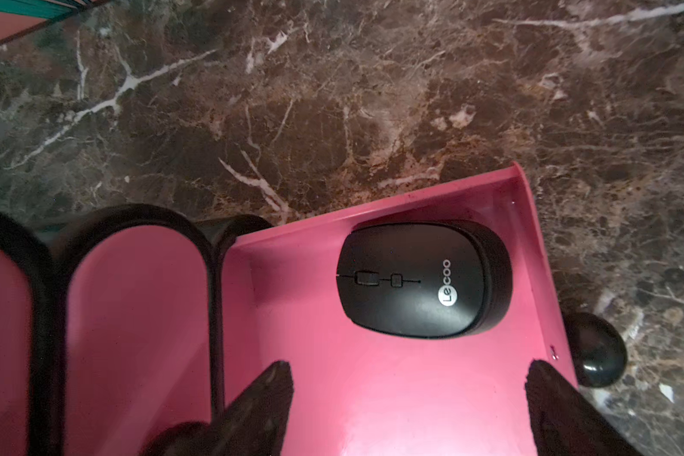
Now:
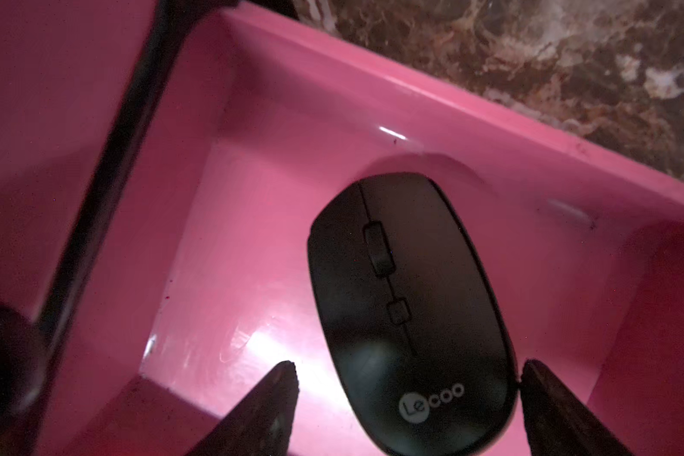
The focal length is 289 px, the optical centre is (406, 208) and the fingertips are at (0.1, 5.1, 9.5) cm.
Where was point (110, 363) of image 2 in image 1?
out of view
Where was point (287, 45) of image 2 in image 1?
[269, 240]
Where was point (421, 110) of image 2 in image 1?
[346, 222]
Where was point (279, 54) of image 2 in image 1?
[266, 244]
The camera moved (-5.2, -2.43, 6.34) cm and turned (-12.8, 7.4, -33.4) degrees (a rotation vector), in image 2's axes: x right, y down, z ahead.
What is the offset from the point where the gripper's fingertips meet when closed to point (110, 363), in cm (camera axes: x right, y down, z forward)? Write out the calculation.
In image 1: out of view, so can't triangulate
Depth ≈ 11.0 cm
Right of the camera ≈ -11.3 cm
Down from the camera ≈ 5.5 cm
From the fingertips = (right, down, depth) − fingertips = (-11.3, 5.5, 11.0) − (0.1, 5.1, 9.5) = (-11.4, 0.4, 1.5) cm
Between the fingers? no
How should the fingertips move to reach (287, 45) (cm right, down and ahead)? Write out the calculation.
In image 1: (269, 240)
Lens distortion: small, but non-square pixels can throw off triangulation
Depth ≈ 9.0 cm
Right of the camera ≈ -3.7 cm
Down from the camera ≈ -4.8 cm
From the fingertips = (right, down, depth) − fingertips = (-3.7, -4.8, 9.0) − (0.1, 5.1, 9.5) = (-3.8, -9.9, -0.5) cm
Between the fingers? no
